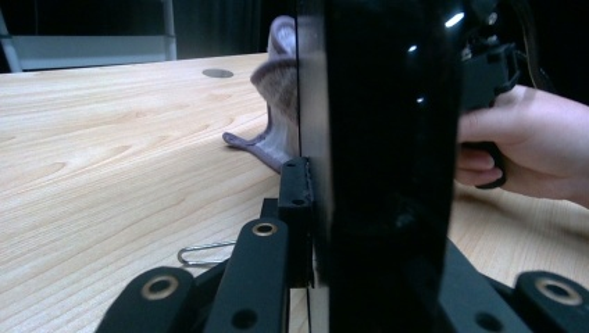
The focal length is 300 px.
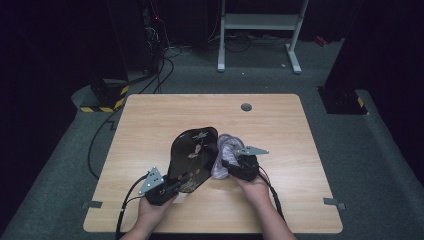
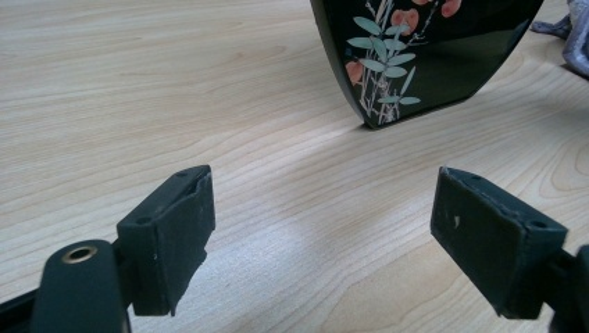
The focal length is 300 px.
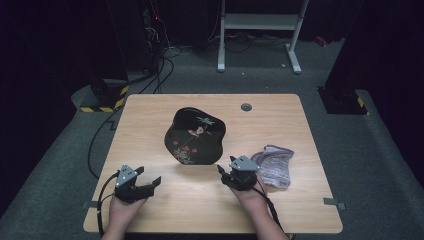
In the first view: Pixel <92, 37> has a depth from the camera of 1487 mm.
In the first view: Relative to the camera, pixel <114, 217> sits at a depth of 198 mm.
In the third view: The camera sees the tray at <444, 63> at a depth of 202 mm.
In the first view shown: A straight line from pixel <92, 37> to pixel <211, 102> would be 1534 mm long.
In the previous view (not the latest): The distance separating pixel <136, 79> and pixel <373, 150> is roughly 182 mm.
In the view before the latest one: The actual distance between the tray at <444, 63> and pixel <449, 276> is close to 139 mm.
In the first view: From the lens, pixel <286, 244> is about 71 mm away.
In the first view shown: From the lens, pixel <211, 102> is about 383 mm away.
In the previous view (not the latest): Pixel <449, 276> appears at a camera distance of 142 mm.
